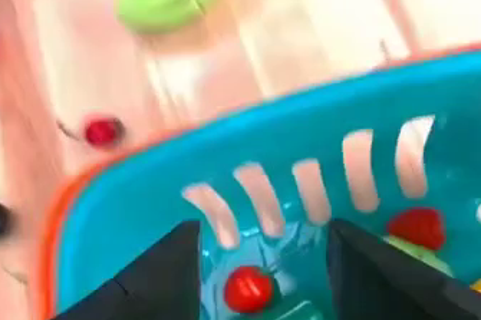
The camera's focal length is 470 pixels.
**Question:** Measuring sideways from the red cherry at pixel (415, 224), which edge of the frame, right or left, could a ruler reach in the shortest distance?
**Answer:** Right.

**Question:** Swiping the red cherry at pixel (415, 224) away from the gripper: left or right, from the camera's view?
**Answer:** Right.

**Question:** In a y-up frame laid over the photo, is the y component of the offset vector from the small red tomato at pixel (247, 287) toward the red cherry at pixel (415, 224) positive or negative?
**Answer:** Positive.

